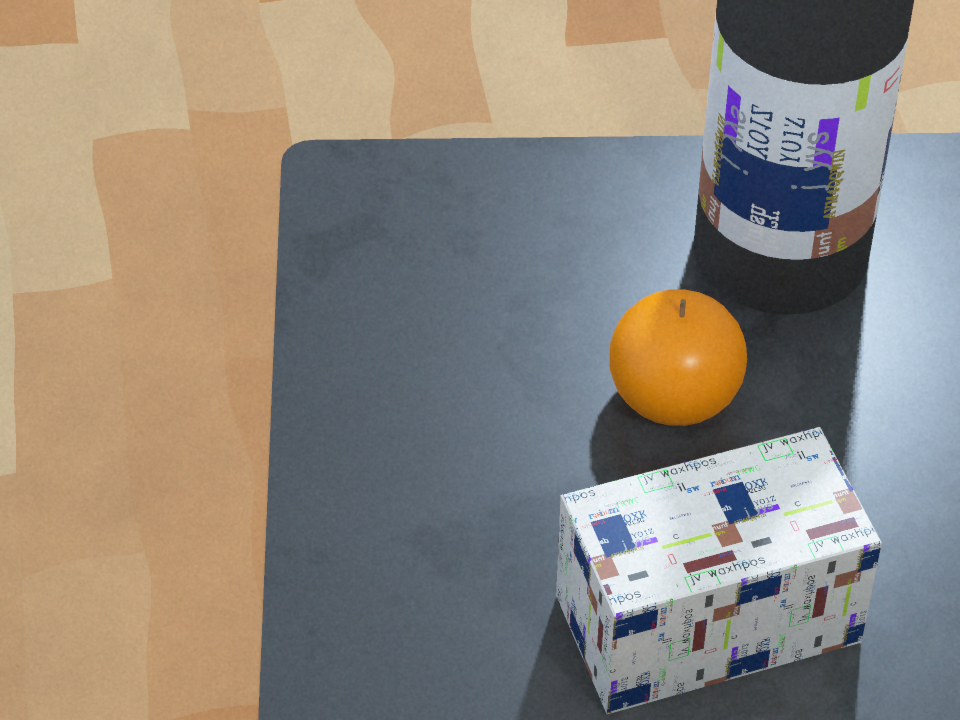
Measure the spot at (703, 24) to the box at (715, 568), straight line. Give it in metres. roughly 0.425 metres
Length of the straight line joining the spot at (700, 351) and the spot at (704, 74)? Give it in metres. roughly 0.248 metres
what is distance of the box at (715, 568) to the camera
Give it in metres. roughly 1.090 metres
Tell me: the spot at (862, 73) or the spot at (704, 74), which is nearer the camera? the spot at (862, 73)
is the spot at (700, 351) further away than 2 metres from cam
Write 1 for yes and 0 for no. 0
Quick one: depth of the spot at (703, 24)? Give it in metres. roughly 1.418 metres
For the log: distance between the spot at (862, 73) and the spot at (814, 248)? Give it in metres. roughly 0.112 metres
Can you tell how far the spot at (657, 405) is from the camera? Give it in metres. roughly 1.205 metres
